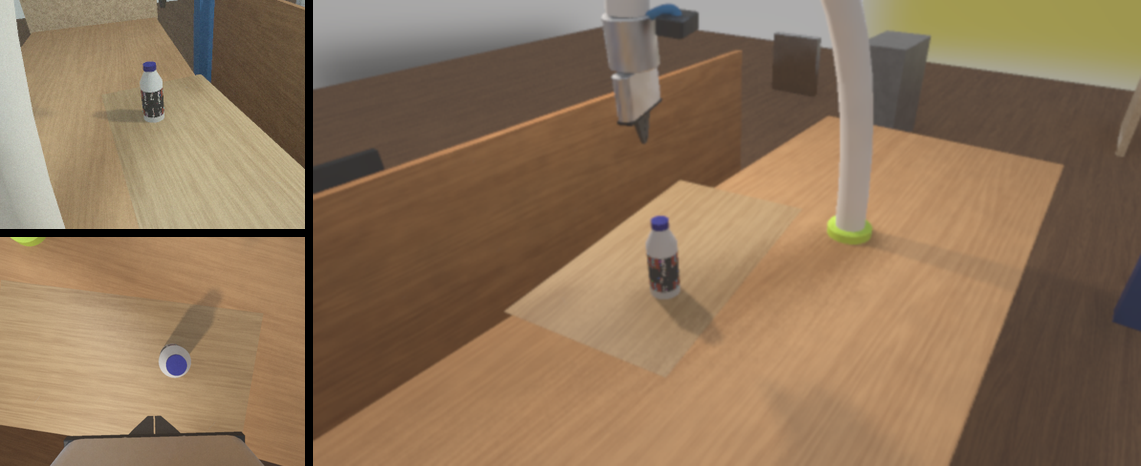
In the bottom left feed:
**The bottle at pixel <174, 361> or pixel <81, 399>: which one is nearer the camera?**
bottle at pixel <174, 361>

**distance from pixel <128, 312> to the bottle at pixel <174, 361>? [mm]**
190

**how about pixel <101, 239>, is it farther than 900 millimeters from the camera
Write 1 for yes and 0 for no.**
0

